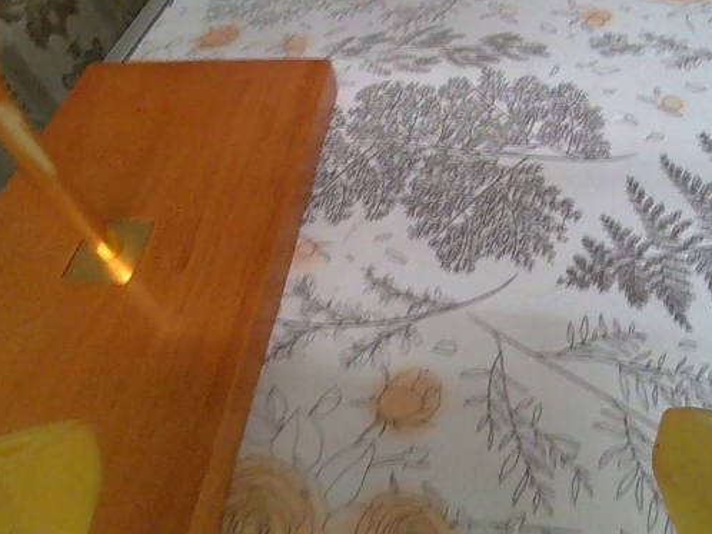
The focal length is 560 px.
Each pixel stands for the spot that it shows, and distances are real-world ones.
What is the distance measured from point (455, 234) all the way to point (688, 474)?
0.402ft

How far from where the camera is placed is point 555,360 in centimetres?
16.9

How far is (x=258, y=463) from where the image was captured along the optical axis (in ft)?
0.54

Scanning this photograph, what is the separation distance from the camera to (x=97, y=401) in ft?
0.55

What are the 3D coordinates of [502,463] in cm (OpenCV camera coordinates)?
(4.0, 5.4, 15.5)

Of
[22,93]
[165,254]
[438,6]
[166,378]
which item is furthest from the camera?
[22,93]

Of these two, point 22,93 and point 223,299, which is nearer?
point 223,299

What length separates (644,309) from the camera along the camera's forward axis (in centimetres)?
17.3

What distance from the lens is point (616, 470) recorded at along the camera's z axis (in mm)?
150

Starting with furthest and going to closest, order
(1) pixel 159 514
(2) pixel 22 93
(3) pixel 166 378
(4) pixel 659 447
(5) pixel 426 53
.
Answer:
(2) pixel 22 93, (5) pixel 426 53, (3) pixel 166 378, (1) pixel 159 514, (4) pixel 659 447

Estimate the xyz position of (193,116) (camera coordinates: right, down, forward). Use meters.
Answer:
(-0.068, -0.063, 0.230)

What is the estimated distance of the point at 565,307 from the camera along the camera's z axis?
0.18m

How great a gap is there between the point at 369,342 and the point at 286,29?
187 millimetres

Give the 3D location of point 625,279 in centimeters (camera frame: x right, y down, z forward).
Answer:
(8.8, 0.4, 18.0)

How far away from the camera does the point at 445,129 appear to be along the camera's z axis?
22.9 cm

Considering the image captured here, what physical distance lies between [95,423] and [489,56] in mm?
216

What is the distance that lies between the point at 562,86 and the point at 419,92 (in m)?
0.06

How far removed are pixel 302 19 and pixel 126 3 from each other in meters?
0.19

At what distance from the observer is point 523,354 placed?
0.561 ft

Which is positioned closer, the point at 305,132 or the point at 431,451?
the point at 431,451

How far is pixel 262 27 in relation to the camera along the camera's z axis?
0.29 meters

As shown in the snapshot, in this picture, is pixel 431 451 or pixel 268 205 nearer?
pixel 431 451

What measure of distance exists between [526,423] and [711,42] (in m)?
0.19
